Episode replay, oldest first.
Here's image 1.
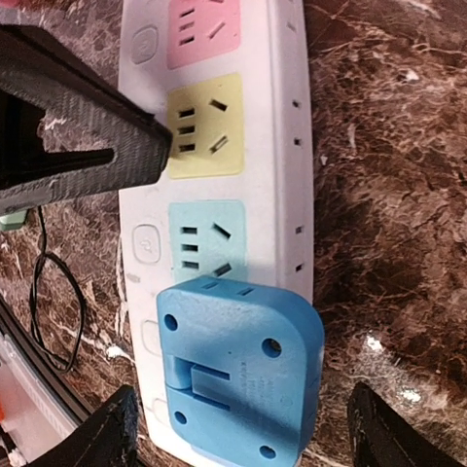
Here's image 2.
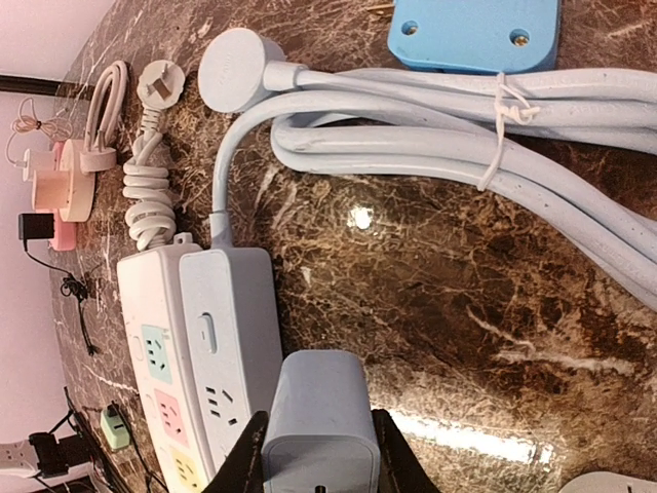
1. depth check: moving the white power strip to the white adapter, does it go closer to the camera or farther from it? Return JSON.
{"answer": "closer"}
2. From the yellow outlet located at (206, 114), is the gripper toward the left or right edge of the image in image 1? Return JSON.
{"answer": "right"}
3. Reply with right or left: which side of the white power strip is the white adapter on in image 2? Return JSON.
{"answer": "right"}
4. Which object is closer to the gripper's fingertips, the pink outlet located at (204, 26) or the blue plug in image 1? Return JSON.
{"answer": "blue plug"}
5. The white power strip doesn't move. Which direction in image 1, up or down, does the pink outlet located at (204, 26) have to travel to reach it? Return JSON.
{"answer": "down"}
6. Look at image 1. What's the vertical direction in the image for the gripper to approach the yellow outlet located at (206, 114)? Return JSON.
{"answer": "up"}
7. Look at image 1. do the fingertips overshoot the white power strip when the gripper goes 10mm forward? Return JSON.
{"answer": false}
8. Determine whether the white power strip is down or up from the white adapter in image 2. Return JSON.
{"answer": "up"}
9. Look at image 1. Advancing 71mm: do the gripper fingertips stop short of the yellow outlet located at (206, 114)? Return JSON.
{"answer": false}
